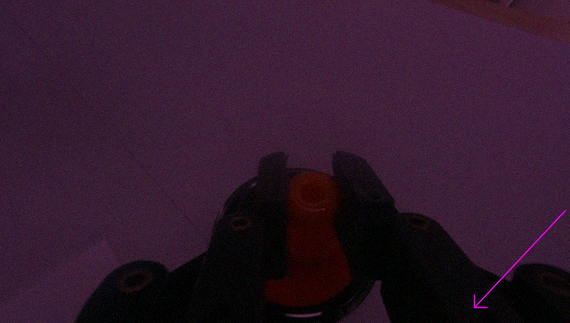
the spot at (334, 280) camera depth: 10.8 cm
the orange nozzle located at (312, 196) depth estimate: 9.6 cm
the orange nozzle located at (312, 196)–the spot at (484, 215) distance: 9.6 cm
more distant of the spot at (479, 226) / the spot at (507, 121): The spot at (507, 121)
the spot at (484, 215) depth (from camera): 13.7 cm
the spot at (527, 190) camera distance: 14.6 cm
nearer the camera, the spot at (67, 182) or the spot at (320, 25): The spot at (67, 182)
